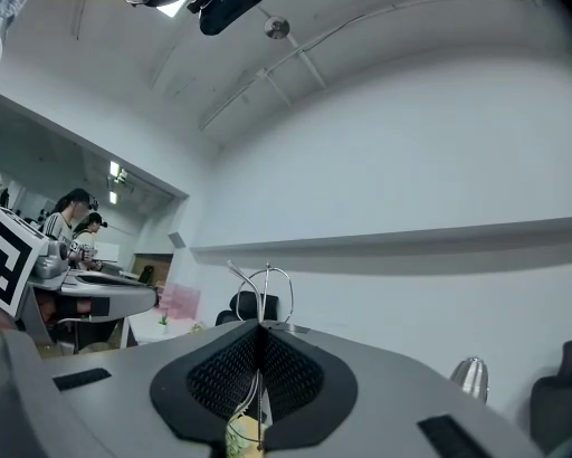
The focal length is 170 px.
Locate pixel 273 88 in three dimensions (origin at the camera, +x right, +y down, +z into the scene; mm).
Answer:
(-92, -1519, 1544)

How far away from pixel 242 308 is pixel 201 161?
1.960 meters

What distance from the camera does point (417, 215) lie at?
62.5 centimetres

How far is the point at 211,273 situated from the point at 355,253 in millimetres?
1278

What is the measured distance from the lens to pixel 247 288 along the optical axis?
1.171 metres

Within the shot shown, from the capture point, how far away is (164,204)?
11.707ft

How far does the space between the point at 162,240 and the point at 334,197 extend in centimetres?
313.0

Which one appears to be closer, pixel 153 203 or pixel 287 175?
pixel 287 175

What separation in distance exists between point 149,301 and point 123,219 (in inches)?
245.01

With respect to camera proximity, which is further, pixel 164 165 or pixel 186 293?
pixel 164 165

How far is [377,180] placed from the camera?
790mm

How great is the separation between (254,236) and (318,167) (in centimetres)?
61.8

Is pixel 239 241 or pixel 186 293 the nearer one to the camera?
pixel 239 241

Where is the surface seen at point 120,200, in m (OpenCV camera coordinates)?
(-5.158, -0.994, 3.794)

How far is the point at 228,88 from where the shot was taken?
1.669 m

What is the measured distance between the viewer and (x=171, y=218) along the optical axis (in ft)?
9.172

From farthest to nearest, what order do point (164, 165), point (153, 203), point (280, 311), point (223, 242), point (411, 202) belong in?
point (153, 203)
point (164, 165)
point (223, 242)
point (280, 311)
point (411, 202)

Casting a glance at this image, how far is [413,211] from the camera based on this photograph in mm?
636

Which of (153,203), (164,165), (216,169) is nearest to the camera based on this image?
(164,165)

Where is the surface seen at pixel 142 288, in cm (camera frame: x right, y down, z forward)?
(-15.9, 6.6, 14.1)

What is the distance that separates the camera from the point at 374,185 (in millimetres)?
785

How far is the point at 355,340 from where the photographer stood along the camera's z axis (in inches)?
26.41

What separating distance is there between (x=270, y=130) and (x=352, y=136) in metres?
0.984
